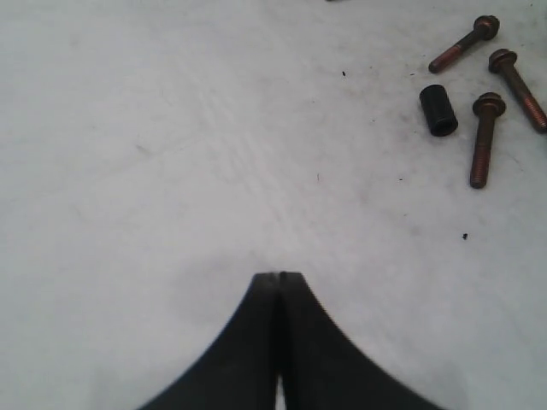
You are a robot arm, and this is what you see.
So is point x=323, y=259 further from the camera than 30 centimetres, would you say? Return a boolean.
false
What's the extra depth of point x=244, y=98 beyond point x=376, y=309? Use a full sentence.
Point x=244, y=98 sits deeper in the scene than point x=376, y=309, by 9.9 centimetres.
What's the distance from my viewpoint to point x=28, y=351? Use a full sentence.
Point x=28, y=351 appears at a camera distance of 21.6 centimetres.
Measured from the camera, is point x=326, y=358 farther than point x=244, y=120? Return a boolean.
false
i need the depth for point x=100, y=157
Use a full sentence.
The range from the camera to point x=100, y=157 is 29.0 centimetres.
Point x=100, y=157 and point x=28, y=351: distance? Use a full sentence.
Measured in 3D, the distance from point x=100, y=157 to point x=28, y=351 is 12.7 centimetres.
